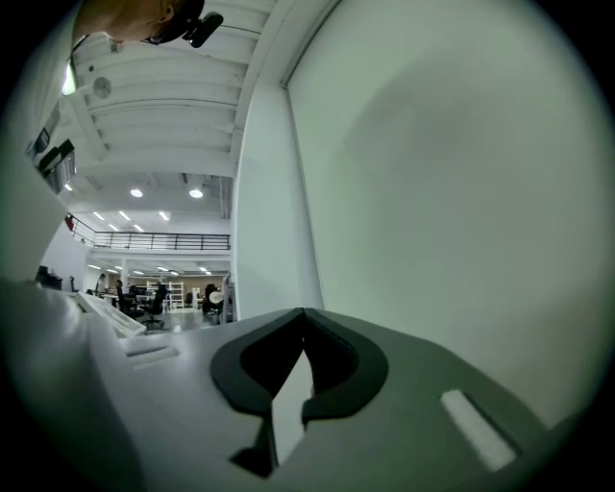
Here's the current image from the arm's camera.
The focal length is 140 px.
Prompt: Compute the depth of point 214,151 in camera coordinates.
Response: Somewhere near 139.0 centimeters.

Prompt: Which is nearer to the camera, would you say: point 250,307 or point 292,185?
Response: Point 250,307 is in front.

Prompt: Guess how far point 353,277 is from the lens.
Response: 26.6 centimeters.

